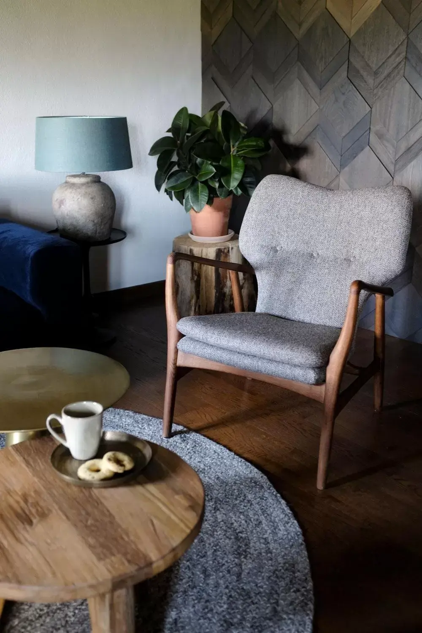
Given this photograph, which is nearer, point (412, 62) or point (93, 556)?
point (93, 556)

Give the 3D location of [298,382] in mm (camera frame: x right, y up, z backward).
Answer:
(268, -202, -1911)

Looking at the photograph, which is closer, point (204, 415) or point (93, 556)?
point (93, 556)

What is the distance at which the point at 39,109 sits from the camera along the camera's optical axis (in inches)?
125

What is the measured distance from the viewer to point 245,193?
316 centimetres

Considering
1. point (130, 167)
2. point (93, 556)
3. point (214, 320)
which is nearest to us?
point (93, 556)

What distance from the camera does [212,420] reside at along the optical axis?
7.63 feet

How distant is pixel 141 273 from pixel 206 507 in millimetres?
2253

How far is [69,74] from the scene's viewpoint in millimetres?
3221

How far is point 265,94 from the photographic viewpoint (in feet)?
11.5

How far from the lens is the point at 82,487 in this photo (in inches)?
47.6

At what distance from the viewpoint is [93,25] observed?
3.24 metres

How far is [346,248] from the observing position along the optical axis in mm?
2260

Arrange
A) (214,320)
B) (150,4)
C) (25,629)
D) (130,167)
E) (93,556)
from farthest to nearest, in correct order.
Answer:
1. (150,4)
2. (130,167)
3. (214,320)
4. (25,629)
5. (93,556)

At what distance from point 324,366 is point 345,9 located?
2.03m

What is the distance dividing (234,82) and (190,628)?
3.07 m

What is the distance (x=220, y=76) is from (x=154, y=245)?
3.54 ft

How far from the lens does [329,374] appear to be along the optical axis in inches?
73.4

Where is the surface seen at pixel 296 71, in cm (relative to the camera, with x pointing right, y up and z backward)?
(46, 131, -331)

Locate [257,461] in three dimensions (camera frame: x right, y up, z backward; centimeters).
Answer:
(15, -48, -204)

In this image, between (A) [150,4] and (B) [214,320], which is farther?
(A) [150,4]

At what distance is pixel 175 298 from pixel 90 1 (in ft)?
6.37

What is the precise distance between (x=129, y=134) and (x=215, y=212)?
83 cm
